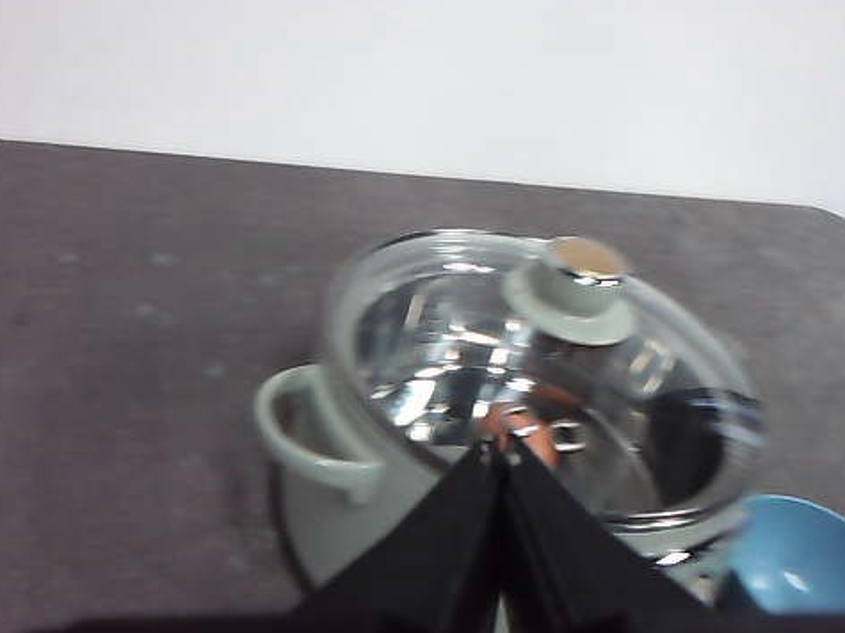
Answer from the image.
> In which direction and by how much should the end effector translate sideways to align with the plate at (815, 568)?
Right 7.7 inches.
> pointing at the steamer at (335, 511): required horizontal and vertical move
Left 2.9 inches, down 5.8 inches.
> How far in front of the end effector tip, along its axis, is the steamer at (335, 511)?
7.6 inches.
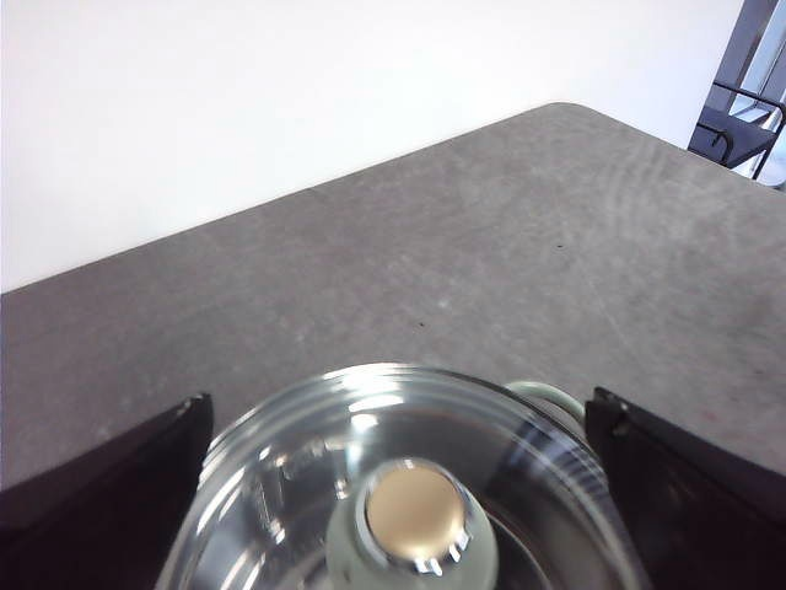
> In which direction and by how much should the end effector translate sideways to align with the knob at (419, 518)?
Right 0.3 inches.
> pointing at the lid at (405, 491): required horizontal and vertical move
Right 0.1 inches, down 3.3 inches.
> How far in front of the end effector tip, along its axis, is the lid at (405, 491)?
2.9 inches.
